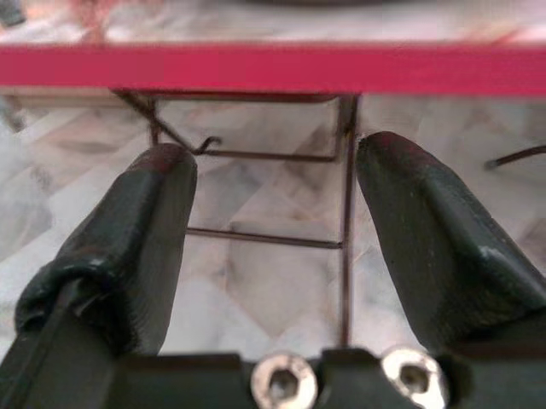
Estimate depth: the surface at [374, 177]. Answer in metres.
Its depth is about 0.092 metres.
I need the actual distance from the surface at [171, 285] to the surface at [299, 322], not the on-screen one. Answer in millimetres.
roughly 749 millimetres
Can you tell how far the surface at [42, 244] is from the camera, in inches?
Around 39.3 inches.
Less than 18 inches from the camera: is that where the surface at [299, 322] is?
No
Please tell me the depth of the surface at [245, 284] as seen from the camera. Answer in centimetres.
Approximately 85.0 centimetres.
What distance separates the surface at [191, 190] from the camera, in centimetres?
The surface at [191, 190] sits about 10.0 centimetres away.
